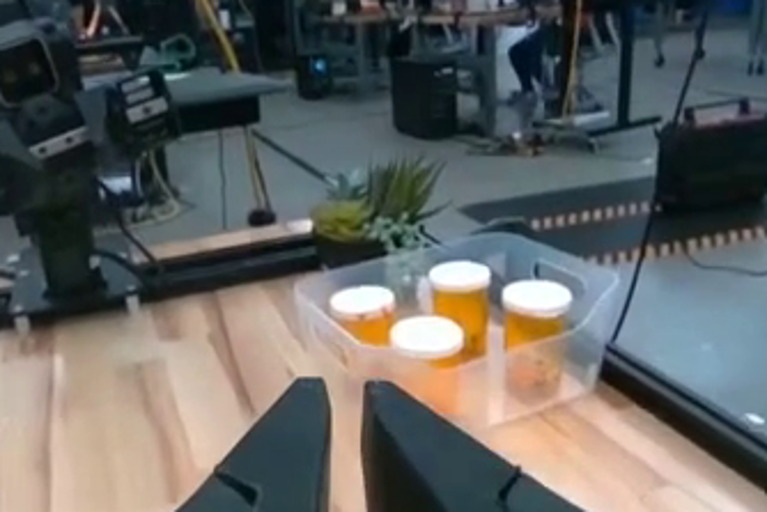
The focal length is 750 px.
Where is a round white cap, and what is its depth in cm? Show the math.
Location: (361, 301)
Edge pixels: (329, 301), (393, 301)
Apparent span = 393 - 329 = 64 px
Physical span ≈ 4.5 cm
Depth = focal length · physical span / apparent span = 750 · 4.5 / 64 = 52.7 cm
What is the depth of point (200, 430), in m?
0.523
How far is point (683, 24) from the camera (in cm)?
504.5
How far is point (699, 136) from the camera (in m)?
3.270
